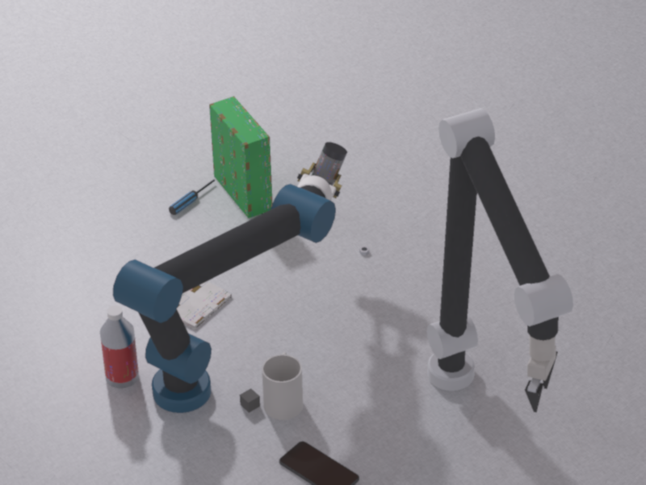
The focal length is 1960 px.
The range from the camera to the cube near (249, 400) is 3.86 m.
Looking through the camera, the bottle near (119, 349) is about 3.86 m away.
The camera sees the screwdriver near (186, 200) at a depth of 4.35 m.
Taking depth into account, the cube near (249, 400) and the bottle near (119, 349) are 0.28 m apart.
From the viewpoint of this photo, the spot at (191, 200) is 4.36 m away.
